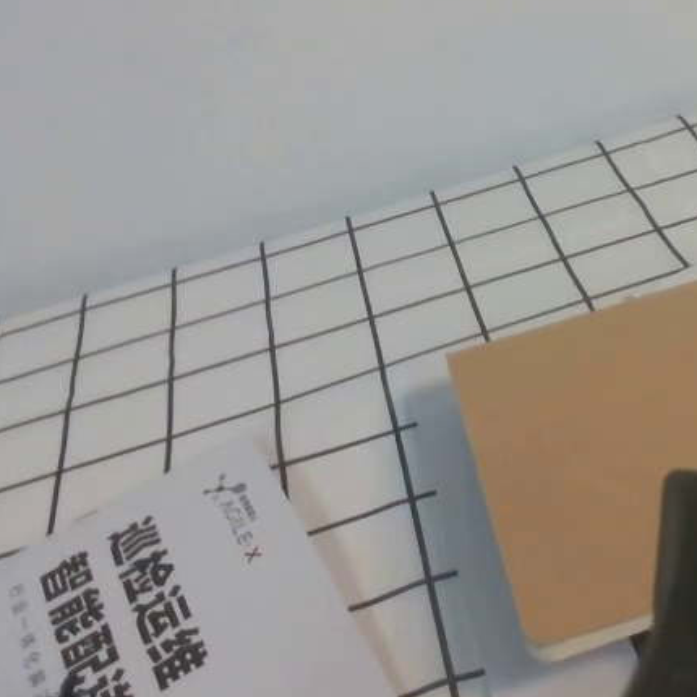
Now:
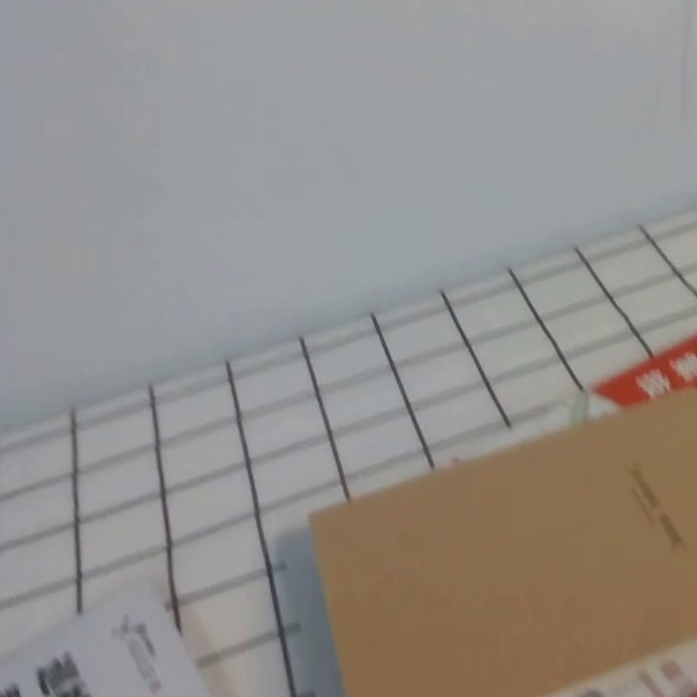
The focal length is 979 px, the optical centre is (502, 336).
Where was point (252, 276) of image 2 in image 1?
[375, 103]
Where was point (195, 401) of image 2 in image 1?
[308, 257]
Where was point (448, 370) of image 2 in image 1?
[608, 216]
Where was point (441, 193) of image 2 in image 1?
[603, 0]
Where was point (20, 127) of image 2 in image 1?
out of view
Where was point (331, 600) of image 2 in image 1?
[478, 444]
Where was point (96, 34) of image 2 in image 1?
out of view
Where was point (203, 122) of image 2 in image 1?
out of view
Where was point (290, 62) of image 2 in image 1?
out of view
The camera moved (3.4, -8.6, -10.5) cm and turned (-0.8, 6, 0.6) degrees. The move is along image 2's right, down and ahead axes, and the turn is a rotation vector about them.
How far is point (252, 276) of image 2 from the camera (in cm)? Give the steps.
Same point in image 1: (375, 103)
Lens distortion: small
Corrected for the turn = (375, 103) rotated by (0.8, -6, -0.6) degrees = (266, 86)
Shift in y = 86 - 276 = -190 px
Pixels from centre = 86 - 336 = -250 px
Depth = (focal length * move down - pixels from centre * move ahead) / shift = (979 * (-8.6) - (-250) * (-10.5)) / (-190) = (-8419.4 - 2625) / (-190) = -11044.4 / (-190) = 58.1 cm
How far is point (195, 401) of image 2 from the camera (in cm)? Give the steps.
Same point in image 1: (308, 257)
Lens distortion: small
Corrected for the turn = (308, 257) rotated by (0.8, -6, -0.6) degrees = (198, 244)
Shift in y = 244 - 401 = -157 px
Pixels from centre = 244 - 336 = -92 px
Depth = (focal length * move down - pixels from centre * move ahead) / shift = (979 * (-8.6) - (-92) * (-10.5)) / (-157) = (-8419.4 - 966) / (-157) = -9385.4 / (-157) = 59.8 cm
